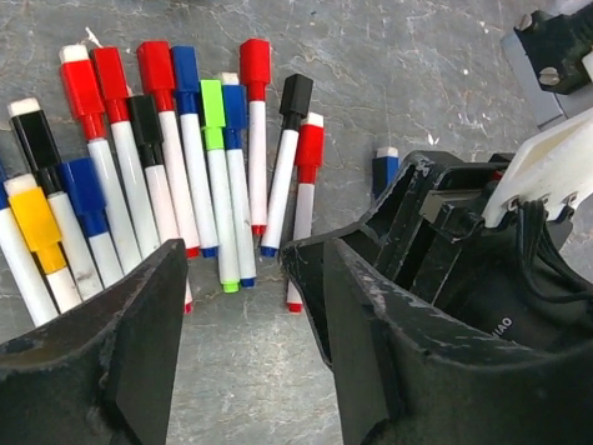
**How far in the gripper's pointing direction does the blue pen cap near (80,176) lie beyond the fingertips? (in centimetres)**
5.5 centimetres.

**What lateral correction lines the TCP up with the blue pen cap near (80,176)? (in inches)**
Left 2.9 inches.

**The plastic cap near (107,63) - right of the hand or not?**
No.

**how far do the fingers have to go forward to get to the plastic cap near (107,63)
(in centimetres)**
10.0 centimetres.

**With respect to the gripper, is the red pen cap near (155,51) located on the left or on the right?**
Left.

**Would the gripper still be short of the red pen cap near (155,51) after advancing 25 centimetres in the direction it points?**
No.

